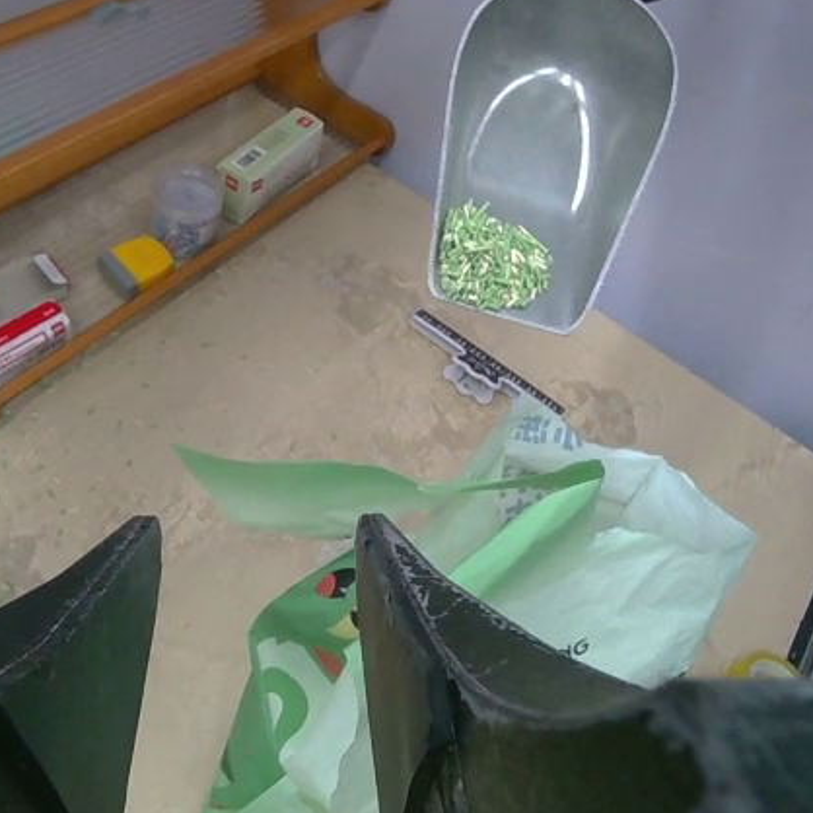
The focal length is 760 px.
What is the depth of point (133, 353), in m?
0.594
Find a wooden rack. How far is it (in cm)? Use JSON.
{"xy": [240, 6], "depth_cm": 65.0}
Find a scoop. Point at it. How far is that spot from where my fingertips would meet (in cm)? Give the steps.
Where the fingertips would meet: pixel (257, 530), depth: about 14.8 cm
Scoop: pixel (565, 74), depth: about 29.3 cm
Ahead = object depth - fingertip depth = 29.3 - 14.8 = 14.5 cm
Right of the fingertips: about 11.2 cm
Down from the fingertips: about -15.3 cm
Distance = sqrt(ahead^2 + right^2 + down^2) = sqrt(14.5^2 + 11.2^2 + (-15.3)^2) = 23.9 cm
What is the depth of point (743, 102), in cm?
55.1
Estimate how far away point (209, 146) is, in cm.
74.6
